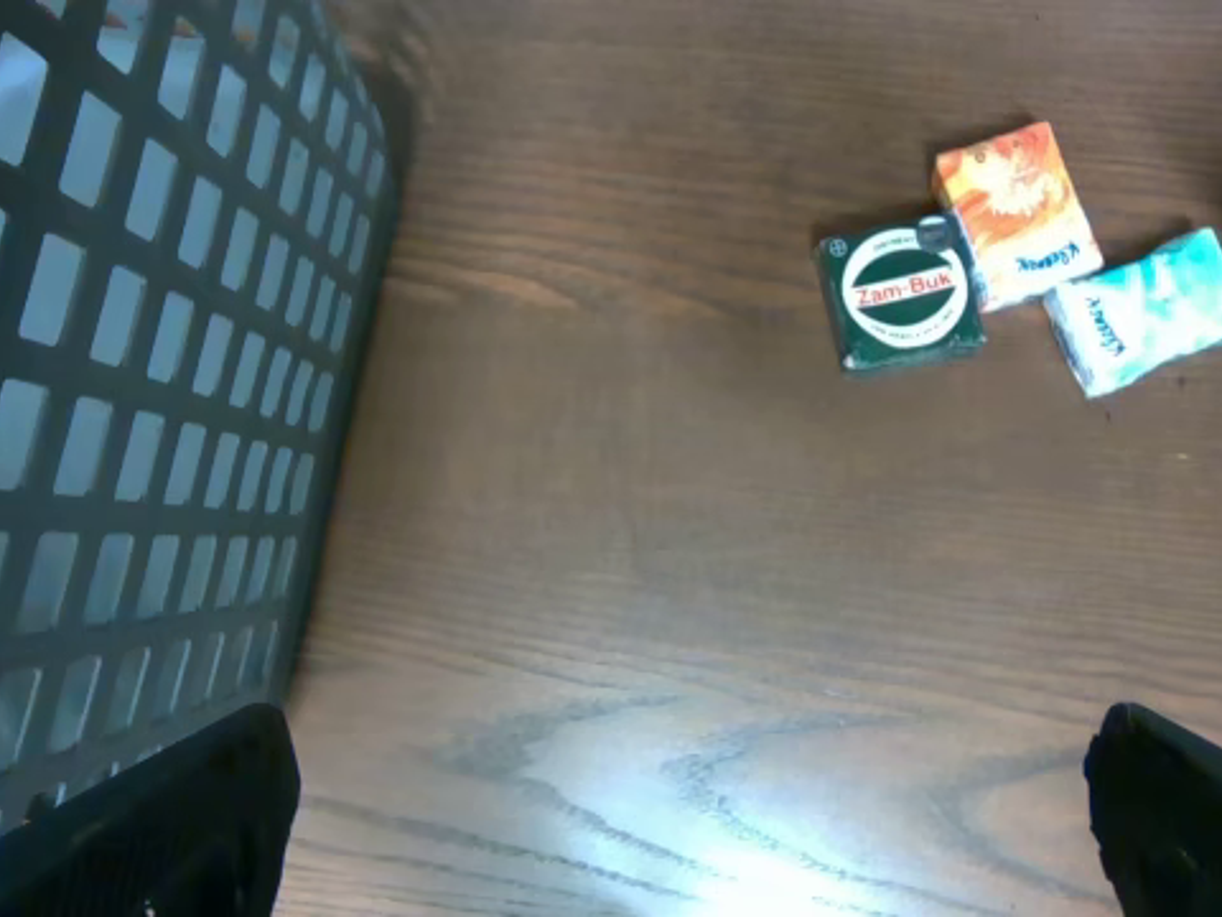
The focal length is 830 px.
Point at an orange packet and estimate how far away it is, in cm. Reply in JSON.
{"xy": [1001, 179], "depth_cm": 37.2}
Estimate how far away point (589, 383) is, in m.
0.401
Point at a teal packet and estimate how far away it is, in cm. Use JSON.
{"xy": [1162, 306], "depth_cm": 35.4}
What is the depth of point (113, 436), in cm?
22.2
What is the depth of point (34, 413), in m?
0.193
